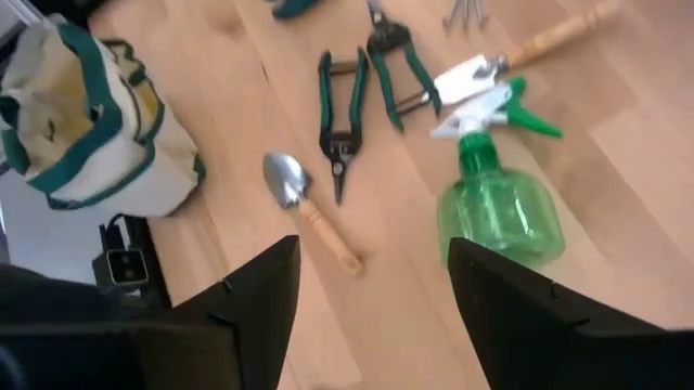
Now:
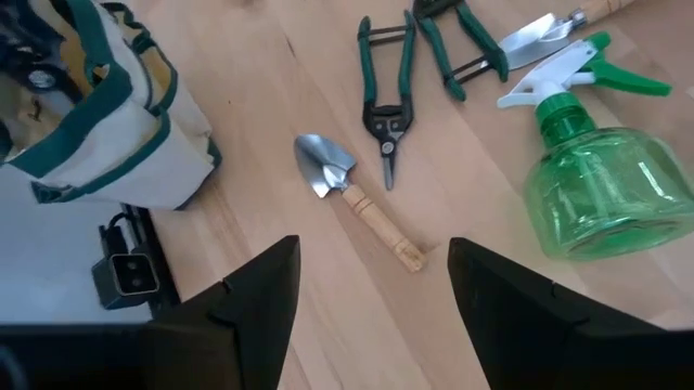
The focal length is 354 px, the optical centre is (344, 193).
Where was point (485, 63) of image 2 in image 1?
[425, 96]
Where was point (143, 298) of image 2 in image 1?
[135, 286]
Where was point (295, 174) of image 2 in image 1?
[263, 187]
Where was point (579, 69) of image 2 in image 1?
[497, 110]
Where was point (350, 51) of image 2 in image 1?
[312, 80]
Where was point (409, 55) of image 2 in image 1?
[360, 88]
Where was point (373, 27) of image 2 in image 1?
[333, 60]
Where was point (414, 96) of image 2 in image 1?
[364, 123]
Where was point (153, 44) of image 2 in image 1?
[146, 78]
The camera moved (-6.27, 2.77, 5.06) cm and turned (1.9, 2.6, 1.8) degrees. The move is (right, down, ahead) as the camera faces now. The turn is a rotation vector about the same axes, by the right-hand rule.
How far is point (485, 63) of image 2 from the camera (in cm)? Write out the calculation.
In image 1: (425, 96)
Lens distortion: small
Without the rotation = (425, 96) rotated by (-1.9, -2.6, -1.8) degrees = (405, 107)
Disparity in x = 405 - 485 = -80 px
Pixels from centre = 405 - 344 = 61 px
Depth = (focal length · move right - pixels from centre · move ahead) / disparity = (354 · (-6.27) - 61 · 5.06) / (-80) = (-2219.58 - 308.66) / (-80) = -2528.24 / (-80) = 31.6 cm
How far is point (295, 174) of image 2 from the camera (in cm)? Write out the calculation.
In image 1: (263, 187)
Lens distortion: small
Without the rotation = (263, 187) rotated by (-1.9, -2.6, -1.8) degrees = (246, 202)
Disparity in x = 246 - 295 = -49 px
Pixels from centre = 246 - 344 = -98 px
Depth = (focal length · move right - pixels from centre · move ahead) / disparity = (354 · (-6.27) - (-98) · 5.06) / (-49) = (-2219.58 - (-495.88)) / (-49) = -1723.7 / (-49) = 35.2 cm
